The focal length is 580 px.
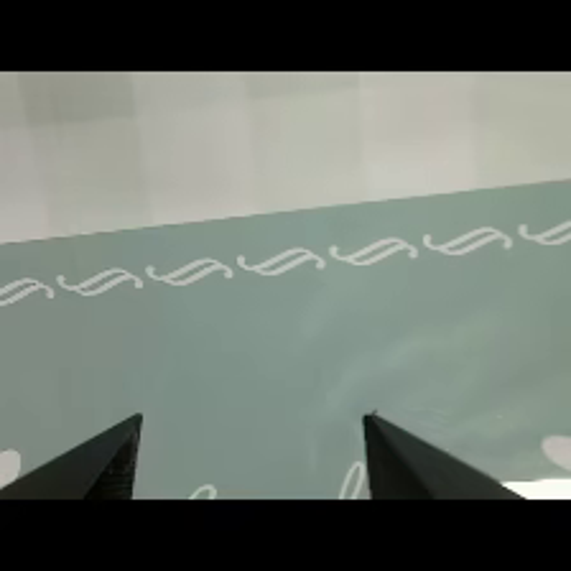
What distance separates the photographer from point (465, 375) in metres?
0.244

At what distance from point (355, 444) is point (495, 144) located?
0.436 feet

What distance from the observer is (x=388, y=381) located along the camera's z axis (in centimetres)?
24.5

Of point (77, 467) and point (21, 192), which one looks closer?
point (77, 467)

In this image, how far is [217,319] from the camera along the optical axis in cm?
23.9

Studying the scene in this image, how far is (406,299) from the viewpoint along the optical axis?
0.772ft

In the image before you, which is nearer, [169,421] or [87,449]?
[87,449]

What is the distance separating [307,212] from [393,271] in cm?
4.2

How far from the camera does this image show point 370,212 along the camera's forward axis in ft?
0.742

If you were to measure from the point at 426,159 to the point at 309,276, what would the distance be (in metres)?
0.062

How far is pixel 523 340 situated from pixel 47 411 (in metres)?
0.201

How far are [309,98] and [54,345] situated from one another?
141 millimetres

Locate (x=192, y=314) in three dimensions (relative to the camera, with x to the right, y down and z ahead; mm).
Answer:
(-23, -1, 239)

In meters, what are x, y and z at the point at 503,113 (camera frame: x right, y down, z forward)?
(0.093, -0.075, 0.214)

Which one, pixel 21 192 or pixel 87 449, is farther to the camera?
pixel 21 192

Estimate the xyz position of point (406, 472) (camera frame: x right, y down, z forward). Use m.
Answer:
(0.043, 0.042, 0.159)

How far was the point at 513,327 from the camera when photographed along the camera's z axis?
0.778 ft

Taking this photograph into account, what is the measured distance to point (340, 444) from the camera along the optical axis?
25.4 cm

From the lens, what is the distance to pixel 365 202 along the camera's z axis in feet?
0.738

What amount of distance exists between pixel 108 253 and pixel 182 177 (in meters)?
0.042

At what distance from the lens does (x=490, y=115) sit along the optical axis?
0.704ft
